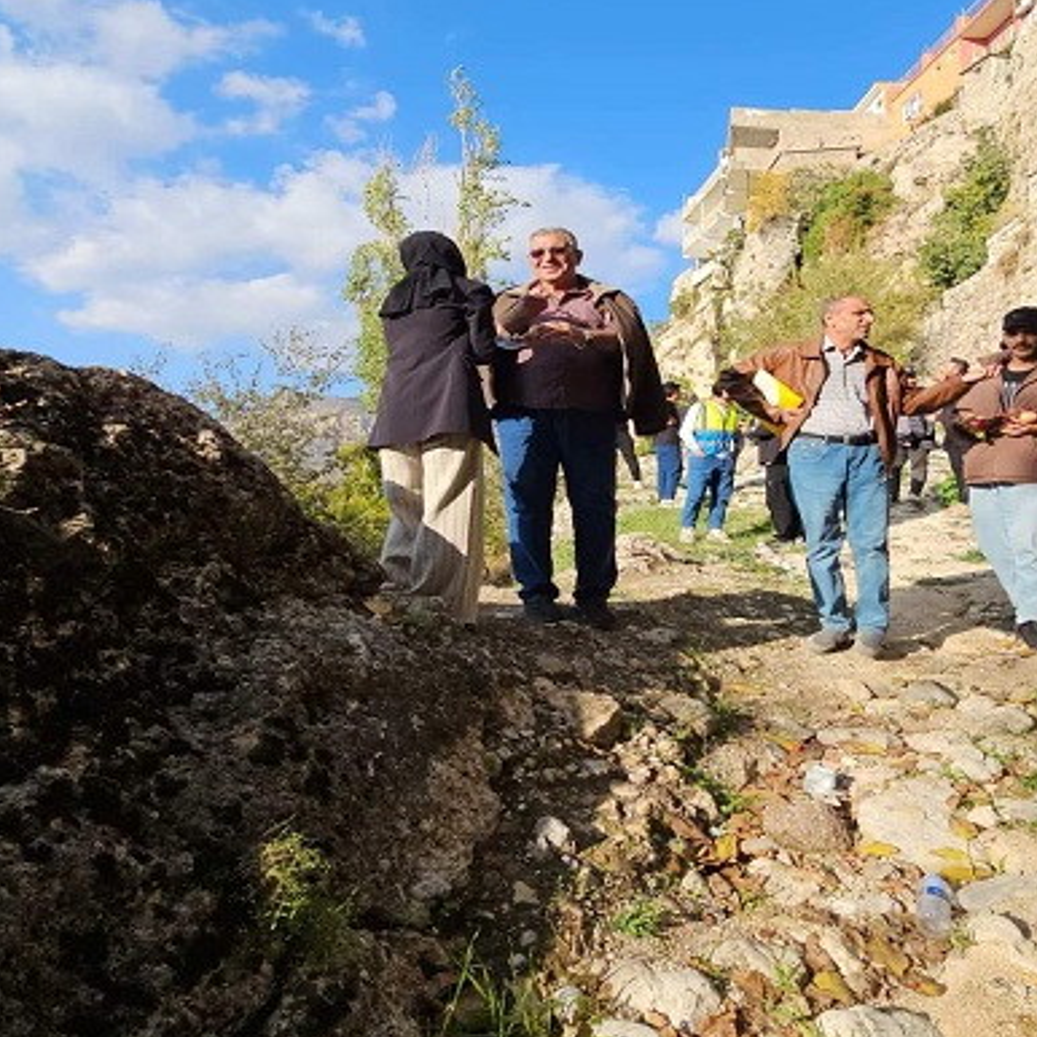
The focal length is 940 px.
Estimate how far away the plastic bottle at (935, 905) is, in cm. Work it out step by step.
Endpoints: (935, 874), (935, 936)
True span ≈ 16.6 cm
Apparent span = 936 - 874 = 62 px
Depth = focal length · true span / apparent span = 940 · 16.6 / 62 = 251.7 cm
